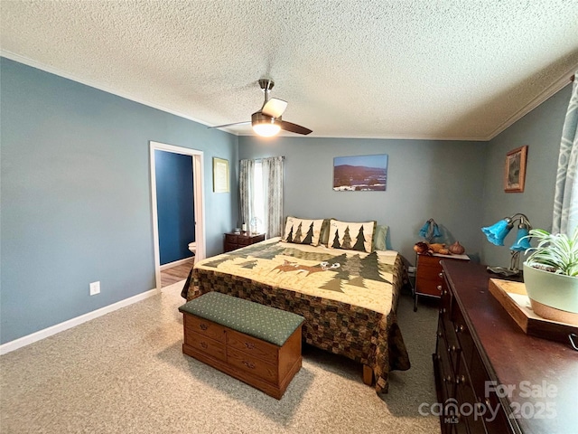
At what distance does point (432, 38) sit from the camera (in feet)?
4.49

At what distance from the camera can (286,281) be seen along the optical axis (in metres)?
2.13

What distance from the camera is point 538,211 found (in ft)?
6.06

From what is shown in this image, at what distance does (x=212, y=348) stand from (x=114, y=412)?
664mm

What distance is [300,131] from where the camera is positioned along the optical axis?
2.46 m

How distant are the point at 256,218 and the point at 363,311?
120 inches

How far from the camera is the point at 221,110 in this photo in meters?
3.05

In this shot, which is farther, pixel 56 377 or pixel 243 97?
pixel 243 97

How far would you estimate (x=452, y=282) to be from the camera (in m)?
1.36

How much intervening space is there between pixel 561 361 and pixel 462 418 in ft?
1.63

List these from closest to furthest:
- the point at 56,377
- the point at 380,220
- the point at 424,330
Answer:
1. the point at 56,377
2. the point at 424,330
3. the point at 380,220

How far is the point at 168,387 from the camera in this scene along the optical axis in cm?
170

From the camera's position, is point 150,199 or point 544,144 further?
point 150,199

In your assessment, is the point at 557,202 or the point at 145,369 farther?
the point at 145,369

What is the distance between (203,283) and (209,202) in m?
1.85

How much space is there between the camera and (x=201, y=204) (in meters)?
3.86

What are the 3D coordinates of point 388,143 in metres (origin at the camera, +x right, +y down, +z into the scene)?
(1.51, -1.12, 3.55)

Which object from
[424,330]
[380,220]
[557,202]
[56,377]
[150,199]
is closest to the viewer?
[557,202]

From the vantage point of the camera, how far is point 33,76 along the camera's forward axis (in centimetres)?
204

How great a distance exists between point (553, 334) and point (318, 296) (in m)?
1.31

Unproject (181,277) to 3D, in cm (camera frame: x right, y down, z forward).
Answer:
(-183, 102, 396)

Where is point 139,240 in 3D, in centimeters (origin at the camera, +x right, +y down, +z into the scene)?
(-192, 30, 300)

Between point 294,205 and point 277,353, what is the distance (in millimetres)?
2823
